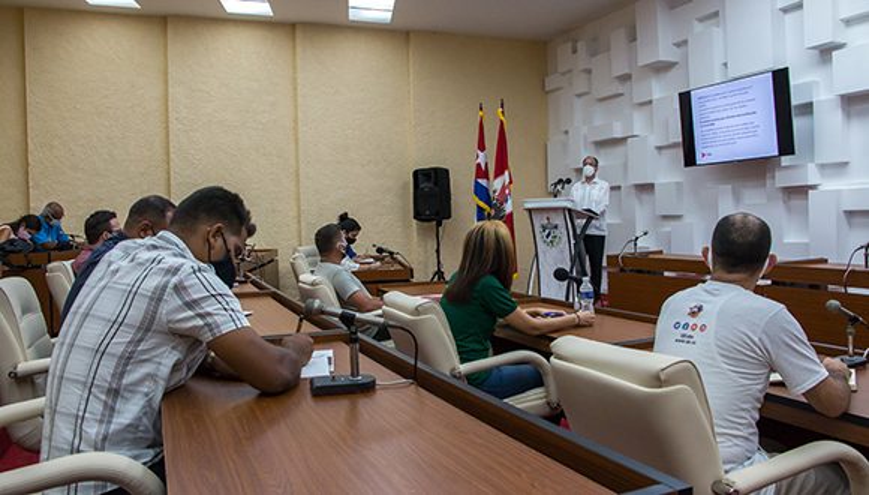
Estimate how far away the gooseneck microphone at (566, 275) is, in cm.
327.7
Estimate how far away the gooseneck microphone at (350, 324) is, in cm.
174.5
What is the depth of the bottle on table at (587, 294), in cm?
304.3
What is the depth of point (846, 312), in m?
1.964
